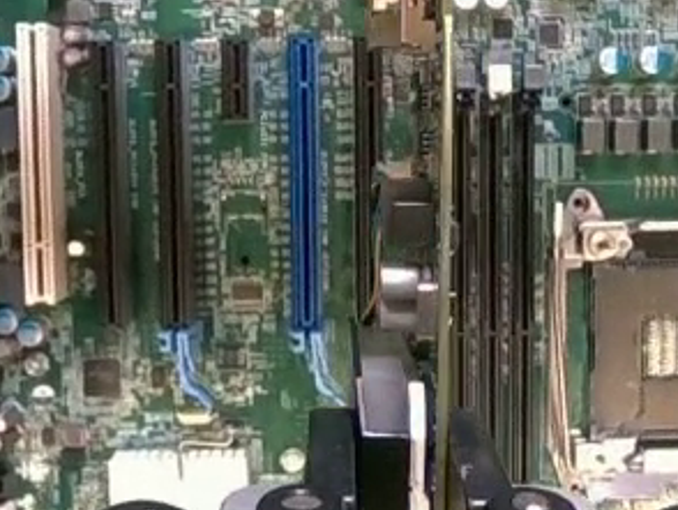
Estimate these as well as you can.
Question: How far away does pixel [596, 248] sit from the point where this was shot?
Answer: Approx. 28.7 cm.

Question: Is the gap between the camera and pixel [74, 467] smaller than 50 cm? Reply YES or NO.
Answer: YES.

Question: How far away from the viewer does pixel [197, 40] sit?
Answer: Approx. 28.3 cm.

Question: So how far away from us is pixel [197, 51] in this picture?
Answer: Approx. 28.3 cm.

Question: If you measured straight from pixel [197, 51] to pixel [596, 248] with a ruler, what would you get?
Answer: Approx. 14.0 cm.

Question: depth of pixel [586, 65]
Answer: Approx. 28.5 cm.

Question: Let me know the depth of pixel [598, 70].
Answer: Approx. 28.4 cm.

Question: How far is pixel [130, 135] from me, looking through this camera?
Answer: Approx. 28.6 cm.

